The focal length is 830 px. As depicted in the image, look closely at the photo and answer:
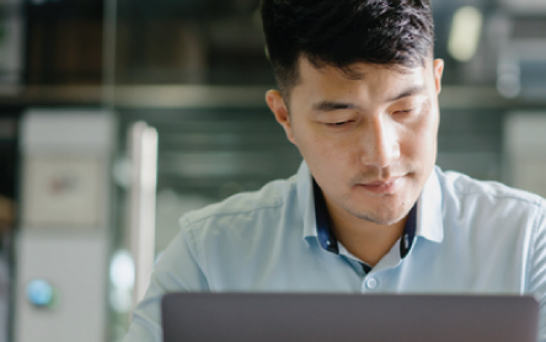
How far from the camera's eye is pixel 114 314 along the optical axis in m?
3.47

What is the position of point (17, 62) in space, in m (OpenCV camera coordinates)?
(-1.16, -0.50, 3.92)

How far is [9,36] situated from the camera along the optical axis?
388cm

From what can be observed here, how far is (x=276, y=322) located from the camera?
75cm

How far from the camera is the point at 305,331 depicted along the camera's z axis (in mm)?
743

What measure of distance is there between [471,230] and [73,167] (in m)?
2.78

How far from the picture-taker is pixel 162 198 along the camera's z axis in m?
3.43

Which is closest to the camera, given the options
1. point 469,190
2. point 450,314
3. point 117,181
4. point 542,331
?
point 450,314

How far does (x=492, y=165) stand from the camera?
12.7 feet

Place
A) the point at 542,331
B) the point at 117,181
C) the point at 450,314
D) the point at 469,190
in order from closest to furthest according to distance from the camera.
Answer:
the point at 450,314, the point at 542,331, the point at 469,190, the point at 117,181

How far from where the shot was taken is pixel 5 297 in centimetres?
393

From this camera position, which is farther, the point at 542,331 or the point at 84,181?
the point at 84,181

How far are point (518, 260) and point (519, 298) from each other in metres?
0.50

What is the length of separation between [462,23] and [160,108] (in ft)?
5.10

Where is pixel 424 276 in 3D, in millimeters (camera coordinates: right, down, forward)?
(229, 159, 1245)

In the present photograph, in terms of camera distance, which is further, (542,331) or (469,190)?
(469,190)

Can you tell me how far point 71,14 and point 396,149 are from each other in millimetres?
2997

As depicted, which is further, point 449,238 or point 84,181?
point 84,181

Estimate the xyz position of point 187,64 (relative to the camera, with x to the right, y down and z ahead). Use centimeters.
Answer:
(-40, -50, 394)

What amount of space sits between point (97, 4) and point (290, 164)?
3.79 feet

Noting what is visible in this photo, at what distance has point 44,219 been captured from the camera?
12.4 feet

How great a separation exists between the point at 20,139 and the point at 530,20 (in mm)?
2636

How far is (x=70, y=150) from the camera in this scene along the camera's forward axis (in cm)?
382
